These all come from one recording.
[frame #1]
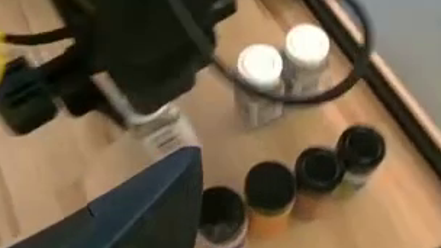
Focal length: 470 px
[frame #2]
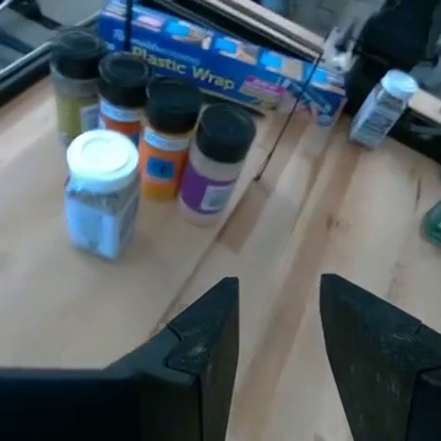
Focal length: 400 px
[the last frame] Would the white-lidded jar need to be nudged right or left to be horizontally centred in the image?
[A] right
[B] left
A
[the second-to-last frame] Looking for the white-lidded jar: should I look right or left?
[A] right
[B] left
A
